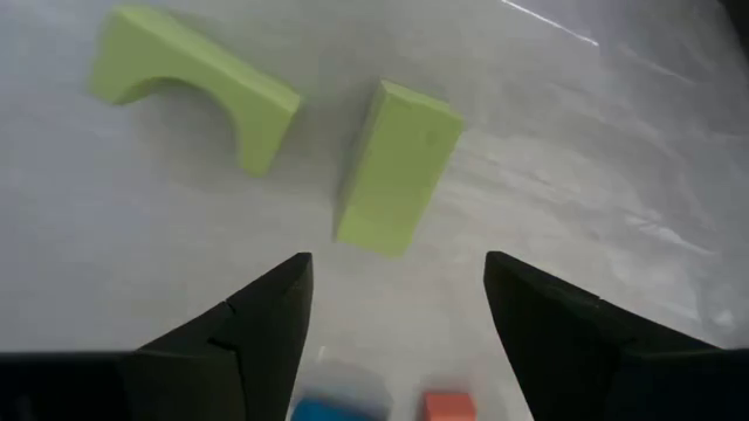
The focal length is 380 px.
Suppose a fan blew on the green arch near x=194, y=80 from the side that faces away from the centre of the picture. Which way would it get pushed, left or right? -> right
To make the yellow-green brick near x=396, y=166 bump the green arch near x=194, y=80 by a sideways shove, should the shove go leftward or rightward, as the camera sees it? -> leftward
